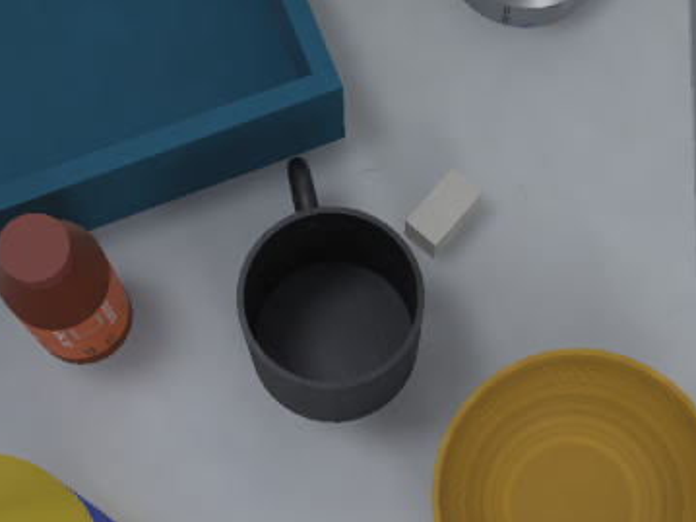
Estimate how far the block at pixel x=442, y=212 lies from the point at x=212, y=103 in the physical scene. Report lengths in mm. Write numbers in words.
One hundred thirty-five millimetres.

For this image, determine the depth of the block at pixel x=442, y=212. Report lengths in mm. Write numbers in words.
Eight hundred fifty-two millimetres.

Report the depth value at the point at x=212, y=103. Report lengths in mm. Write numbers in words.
Eight hundred ninety-two millimetres.

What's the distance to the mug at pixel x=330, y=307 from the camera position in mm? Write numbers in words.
Eight hundred sixty-four millimetres.

